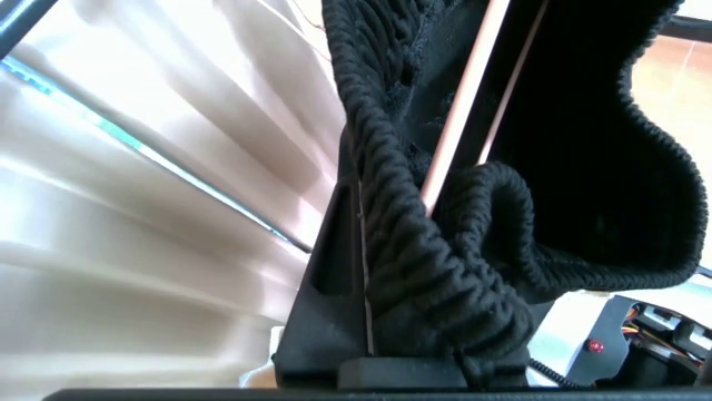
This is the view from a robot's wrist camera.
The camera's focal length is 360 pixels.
The depth of point (602, 329) is 857 mm.
In this image, the depth of point (82, 303) is roughly 670 mm.
The Euclidean distance from point (61, 221) to point (602, 329) measures 1140 mm.
As the crow flies, point (600, 313) to point (552, 357) is 158 mm.
Of point (61, 221) and point (600, 313), the one in front from the camera's view is point (61, 221).
The segment joining point (18, 324) and point (76, 109) has a length of 377 mm.
From the lens, point (76, 109) is about 521 mm away.
